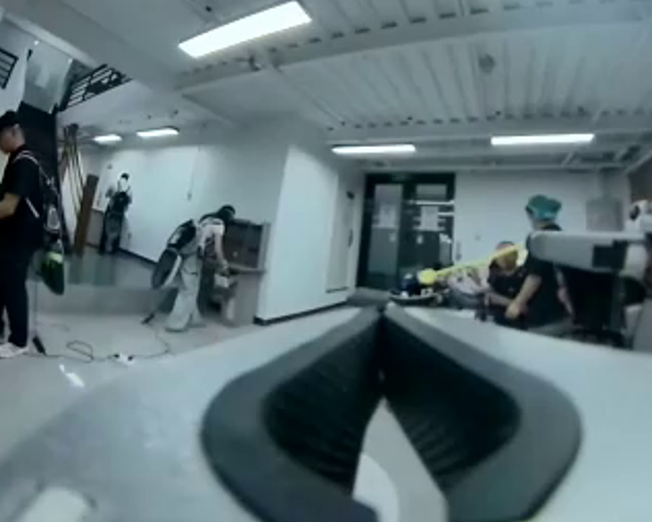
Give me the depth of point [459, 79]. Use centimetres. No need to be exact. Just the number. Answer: 264
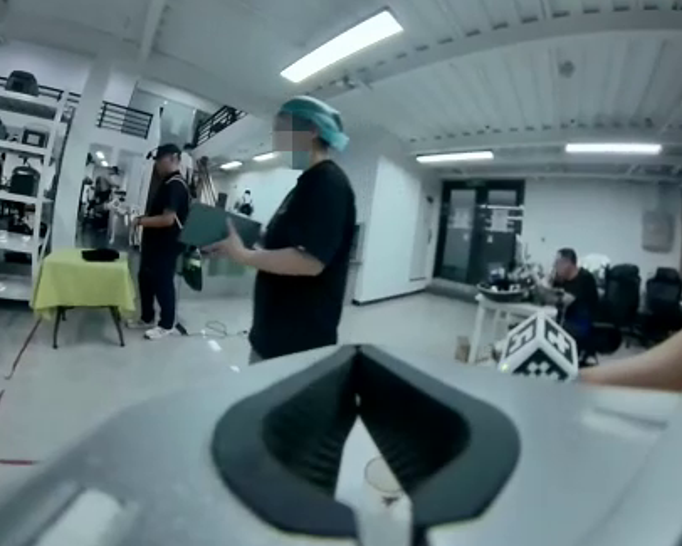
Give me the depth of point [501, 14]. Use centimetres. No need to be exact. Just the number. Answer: 108
